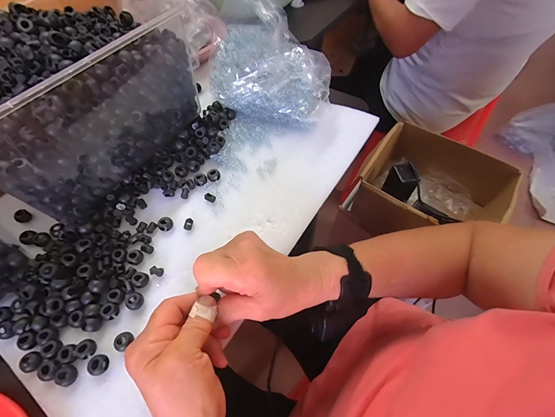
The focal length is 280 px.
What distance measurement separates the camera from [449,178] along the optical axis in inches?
27.63

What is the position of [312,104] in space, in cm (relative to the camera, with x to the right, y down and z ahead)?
(5.4, -16.2, 43.8)

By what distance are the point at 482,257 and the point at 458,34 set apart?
0.497 meters

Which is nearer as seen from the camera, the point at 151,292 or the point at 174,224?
the point at 151,292

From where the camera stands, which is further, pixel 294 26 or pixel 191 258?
pixel 294 26

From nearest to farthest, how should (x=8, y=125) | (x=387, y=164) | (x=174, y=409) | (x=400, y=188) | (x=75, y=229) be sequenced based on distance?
1. (x=174, y=409)
2. (x=8, y=125)
3. (x=75, y=229)
4. (x=400, y=188)
5. (x=387, y=164)

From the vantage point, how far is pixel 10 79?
11.08 inches

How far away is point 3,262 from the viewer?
11.92 inches

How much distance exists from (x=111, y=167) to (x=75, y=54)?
12.4 cm

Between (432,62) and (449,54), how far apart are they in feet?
0.142

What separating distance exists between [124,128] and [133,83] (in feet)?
0.180

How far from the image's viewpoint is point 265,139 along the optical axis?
0.429 meters

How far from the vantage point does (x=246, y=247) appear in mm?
244

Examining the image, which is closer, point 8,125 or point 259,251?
point 259,251

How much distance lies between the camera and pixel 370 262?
0.973ft

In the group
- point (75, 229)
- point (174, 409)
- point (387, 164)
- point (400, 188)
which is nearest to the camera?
point (174, 409)

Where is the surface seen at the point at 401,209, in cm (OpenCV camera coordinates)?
(25.6, 0.1, 58.3)

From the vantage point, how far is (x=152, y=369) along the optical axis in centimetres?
20.4

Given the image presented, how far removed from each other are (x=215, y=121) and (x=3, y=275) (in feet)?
1.027

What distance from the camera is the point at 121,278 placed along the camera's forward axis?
316mm

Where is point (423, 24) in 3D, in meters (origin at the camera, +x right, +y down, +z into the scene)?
(0.281, -0.354, 0.542)

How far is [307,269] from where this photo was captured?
275 mm

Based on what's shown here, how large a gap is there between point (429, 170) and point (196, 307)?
0.685 metres
